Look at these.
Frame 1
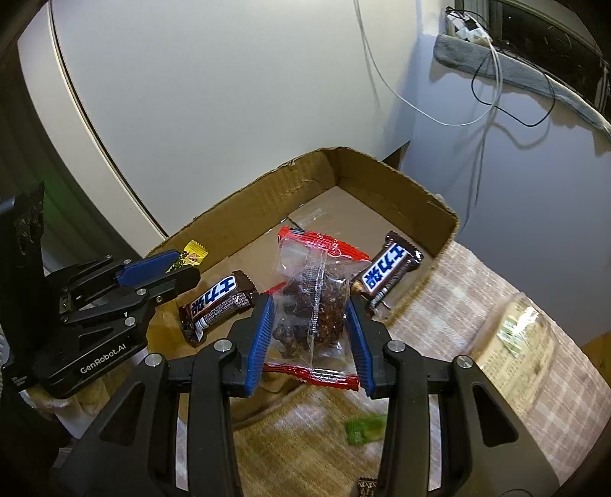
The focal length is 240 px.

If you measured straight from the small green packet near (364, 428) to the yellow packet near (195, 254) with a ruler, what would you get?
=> Approximately 191 mm.
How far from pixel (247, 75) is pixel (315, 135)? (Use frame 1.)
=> approx 156 mm
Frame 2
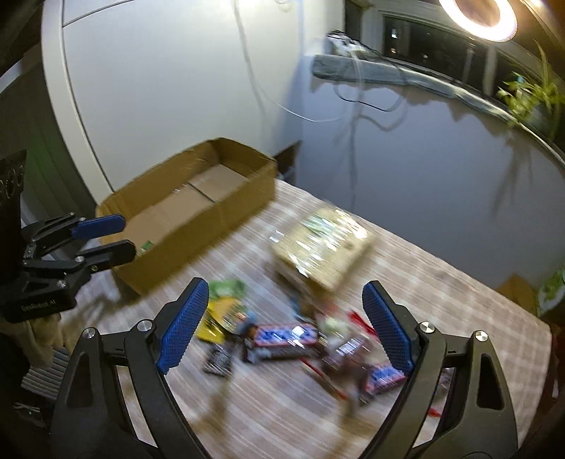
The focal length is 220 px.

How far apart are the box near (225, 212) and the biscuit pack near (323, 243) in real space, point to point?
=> Just about 126 mm.
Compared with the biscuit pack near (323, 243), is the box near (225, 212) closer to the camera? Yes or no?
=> no
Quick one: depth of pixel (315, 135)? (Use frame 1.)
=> It's roughly 347 mm from the lens.
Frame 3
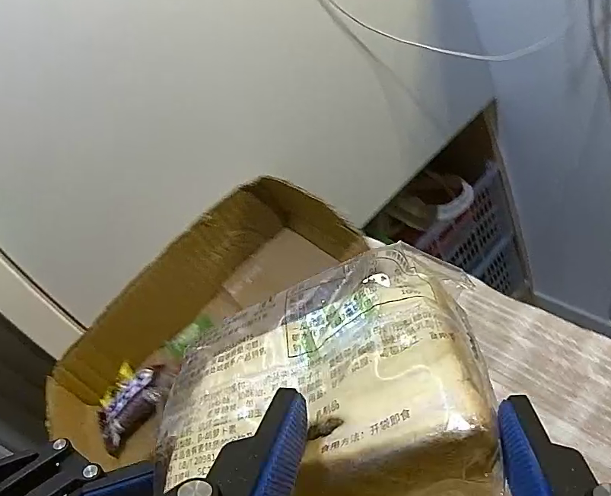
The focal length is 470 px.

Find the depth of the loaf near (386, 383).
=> Close to 113 mm.
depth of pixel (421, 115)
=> Estimated at 598 mm.
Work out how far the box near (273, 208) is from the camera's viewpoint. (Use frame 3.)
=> It's roughly 412 mm from the lens.
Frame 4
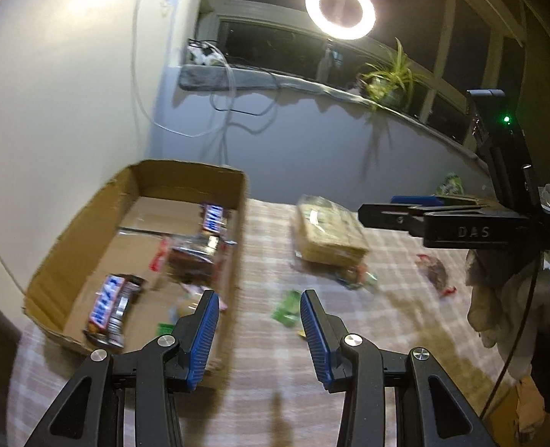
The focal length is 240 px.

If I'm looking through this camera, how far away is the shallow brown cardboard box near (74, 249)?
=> Around 167 mm.
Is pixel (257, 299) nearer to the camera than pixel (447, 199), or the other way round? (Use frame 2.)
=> Pixel (257, 299) sits closer.
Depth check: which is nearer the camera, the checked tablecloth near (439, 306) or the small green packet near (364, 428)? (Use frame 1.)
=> The closer one is the small green packet.
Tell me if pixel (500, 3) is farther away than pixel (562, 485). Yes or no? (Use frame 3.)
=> yes
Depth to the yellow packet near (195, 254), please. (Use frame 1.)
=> Its depth is about 172 mm.
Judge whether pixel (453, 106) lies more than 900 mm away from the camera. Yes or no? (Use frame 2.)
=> no
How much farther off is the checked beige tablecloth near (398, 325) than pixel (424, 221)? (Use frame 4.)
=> I'd say 113 mm.
